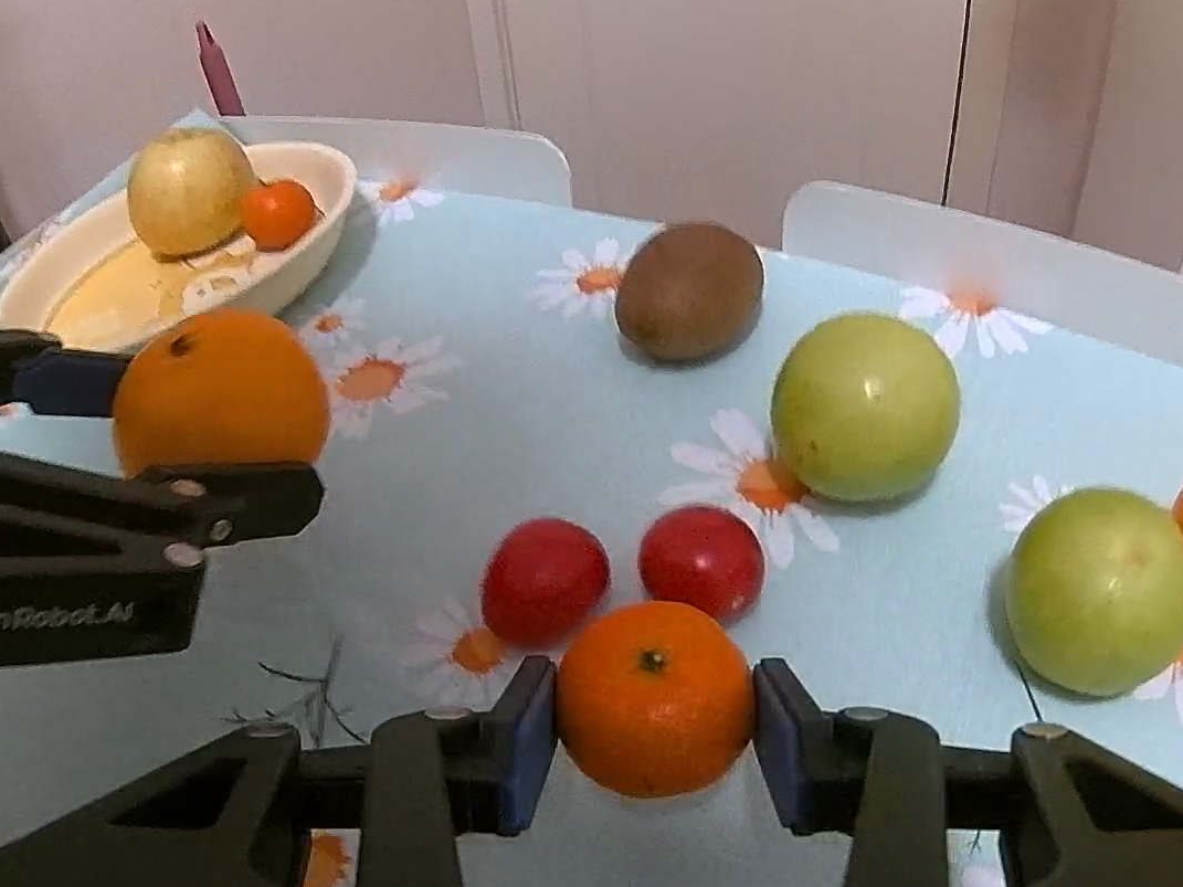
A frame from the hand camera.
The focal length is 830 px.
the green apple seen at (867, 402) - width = 5.4 cm
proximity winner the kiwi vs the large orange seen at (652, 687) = the large orange
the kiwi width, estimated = 5.2 cm
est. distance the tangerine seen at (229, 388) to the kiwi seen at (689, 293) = 15.9 cm
